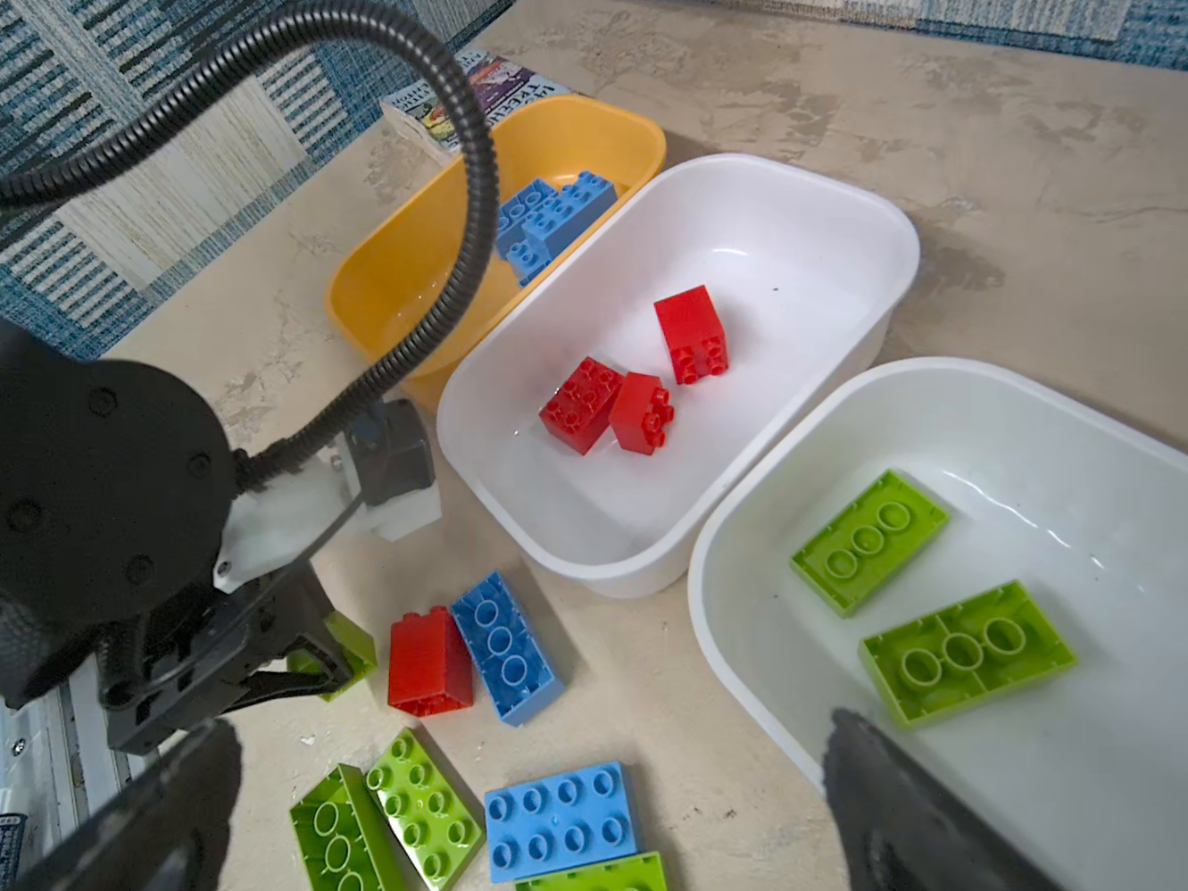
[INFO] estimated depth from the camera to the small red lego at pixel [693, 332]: 34.3 cm
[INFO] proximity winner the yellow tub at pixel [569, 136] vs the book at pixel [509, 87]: the yellow tub
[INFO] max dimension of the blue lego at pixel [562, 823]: 6.3 cm
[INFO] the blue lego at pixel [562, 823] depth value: 25.3 cm
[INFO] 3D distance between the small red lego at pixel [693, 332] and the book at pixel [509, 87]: 37.6 cm
